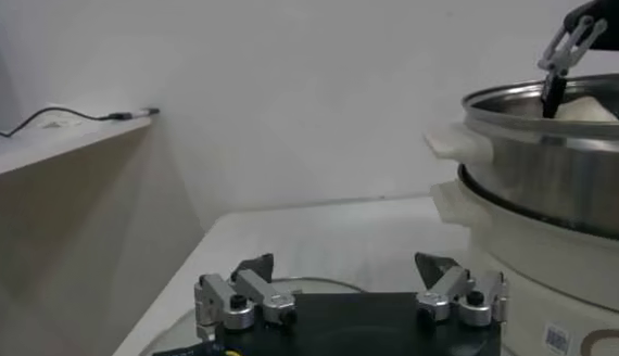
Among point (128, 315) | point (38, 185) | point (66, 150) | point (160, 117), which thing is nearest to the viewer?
point (66, 150)

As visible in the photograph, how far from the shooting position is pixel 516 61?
611mm

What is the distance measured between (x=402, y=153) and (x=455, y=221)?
1.277 ft

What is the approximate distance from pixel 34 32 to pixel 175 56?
0.28 metres

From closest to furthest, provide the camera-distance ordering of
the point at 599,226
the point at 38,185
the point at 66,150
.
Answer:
the point at 599,226, the point at 66,150, the point at 38,185

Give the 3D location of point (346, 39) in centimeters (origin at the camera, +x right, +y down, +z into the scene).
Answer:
(6.8, -24.7, 63.7)

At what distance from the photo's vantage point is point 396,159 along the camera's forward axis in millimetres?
689

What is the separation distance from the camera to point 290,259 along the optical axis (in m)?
0.54

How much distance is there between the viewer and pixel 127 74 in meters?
0.71

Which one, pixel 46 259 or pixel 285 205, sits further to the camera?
pixel 46 259

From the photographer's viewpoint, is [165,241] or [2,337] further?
[2,337]

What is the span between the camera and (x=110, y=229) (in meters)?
0.81

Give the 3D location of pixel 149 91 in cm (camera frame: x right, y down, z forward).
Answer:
(-31.3, -16.9, 71.2)

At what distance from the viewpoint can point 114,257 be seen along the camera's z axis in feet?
2.74

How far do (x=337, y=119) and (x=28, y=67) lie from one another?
62.2 centimetres

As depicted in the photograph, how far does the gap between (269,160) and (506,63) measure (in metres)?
0.47

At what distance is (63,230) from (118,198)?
0.17 m

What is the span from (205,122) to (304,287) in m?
0.41

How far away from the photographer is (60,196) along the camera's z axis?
80.5cm

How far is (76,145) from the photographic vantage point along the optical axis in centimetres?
54.1

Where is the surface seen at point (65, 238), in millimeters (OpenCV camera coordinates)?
(-557, 138, 836)

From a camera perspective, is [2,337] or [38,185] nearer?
[38,185]

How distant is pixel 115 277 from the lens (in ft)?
2.80
